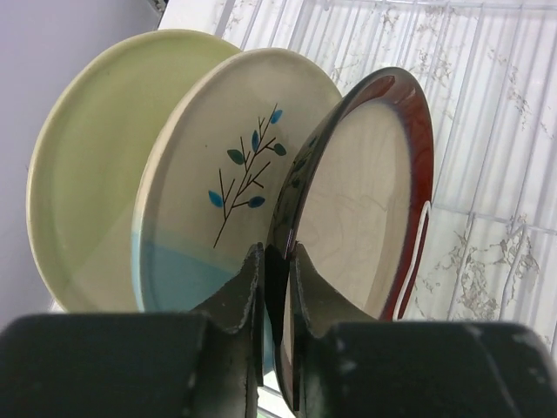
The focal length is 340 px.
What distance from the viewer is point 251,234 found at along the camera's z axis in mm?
202

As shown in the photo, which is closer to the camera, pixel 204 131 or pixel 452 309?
pixel 204 131

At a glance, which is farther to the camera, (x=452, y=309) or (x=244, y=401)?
(x=452, y=309)

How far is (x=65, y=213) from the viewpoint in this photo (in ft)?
0.563

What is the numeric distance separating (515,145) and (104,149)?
31.8 centimetres

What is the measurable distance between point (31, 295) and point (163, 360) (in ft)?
1.597

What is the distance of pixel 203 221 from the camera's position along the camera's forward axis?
171mm

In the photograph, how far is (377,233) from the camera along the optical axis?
23.6 centimetres

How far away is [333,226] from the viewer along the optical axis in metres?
0.193

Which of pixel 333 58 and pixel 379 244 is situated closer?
pixel 379 244

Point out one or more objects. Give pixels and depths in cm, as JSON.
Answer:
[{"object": "blue-and-cream sprig plate", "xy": [225, 183], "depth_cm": 17.9}, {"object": "dark-red-rimmed beige plate", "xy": [365, 191], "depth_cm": 21.5}, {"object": "pale yellow-green plate", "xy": [86, 174], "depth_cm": 17.6}]

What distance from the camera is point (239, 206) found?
0.625ft

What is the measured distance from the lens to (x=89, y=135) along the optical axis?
173mm

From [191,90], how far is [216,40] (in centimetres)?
8.6

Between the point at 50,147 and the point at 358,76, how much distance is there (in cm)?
28.2

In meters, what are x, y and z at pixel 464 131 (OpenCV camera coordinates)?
(0.163, -0.071, 0.305)

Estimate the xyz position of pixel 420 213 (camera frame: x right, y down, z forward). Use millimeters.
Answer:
(108, 3, 269)

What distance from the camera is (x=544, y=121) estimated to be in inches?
11.39
